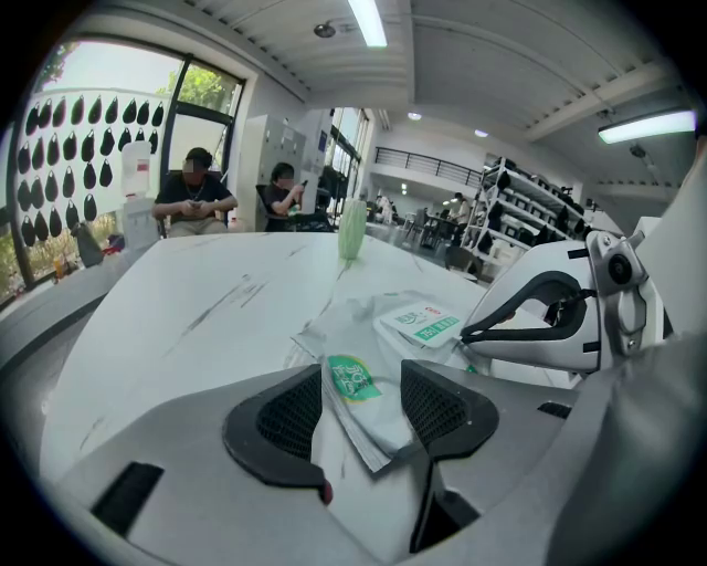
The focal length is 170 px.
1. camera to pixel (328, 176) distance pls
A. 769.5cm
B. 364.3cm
B
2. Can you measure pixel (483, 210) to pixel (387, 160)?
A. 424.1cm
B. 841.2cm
A
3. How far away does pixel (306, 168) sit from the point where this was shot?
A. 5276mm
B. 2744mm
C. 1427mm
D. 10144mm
B
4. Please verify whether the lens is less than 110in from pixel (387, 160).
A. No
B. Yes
A
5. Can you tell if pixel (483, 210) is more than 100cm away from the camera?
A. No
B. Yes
B
